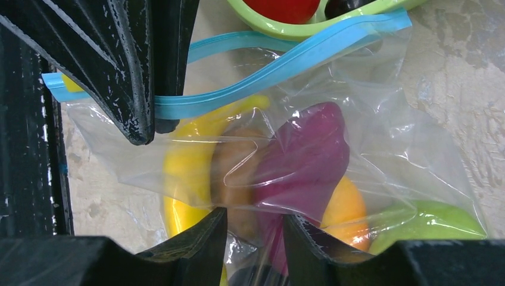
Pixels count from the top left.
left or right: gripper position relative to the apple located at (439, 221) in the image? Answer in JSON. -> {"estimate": "left"}
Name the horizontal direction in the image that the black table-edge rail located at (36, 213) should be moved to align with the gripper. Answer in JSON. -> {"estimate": "right"}
